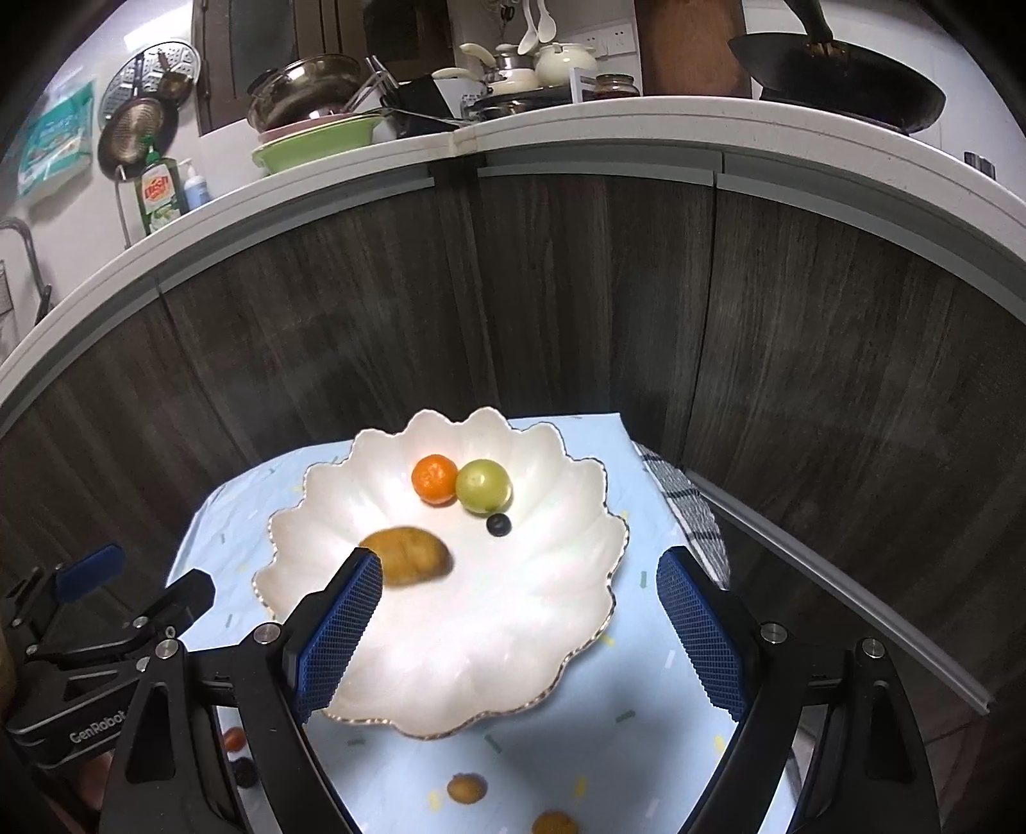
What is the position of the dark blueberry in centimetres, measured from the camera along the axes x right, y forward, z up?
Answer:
(-1.7, 33.3, -7.2)
